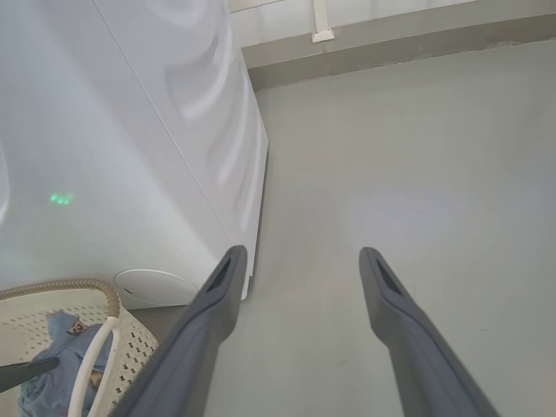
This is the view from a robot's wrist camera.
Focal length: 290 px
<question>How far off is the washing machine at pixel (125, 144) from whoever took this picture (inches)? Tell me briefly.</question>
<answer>Around 8.0 in.</answer>
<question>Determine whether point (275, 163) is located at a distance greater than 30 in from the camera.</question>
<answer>no</answer>
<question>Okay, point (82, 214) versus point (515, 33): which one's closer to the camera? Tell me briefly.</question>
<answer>Pretty sure it's point (82, 214).</answer>
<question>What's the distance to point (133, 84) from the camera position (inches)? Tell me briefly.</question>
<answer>It's 8.2 in away.</answer>
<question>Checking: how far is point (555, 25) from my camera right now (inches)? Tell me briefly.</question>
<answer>24.3 in from the camera.</answer>
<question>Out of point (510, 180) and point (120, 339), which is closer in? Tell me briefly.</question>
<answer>Point (120, 339), it seems.</answer>
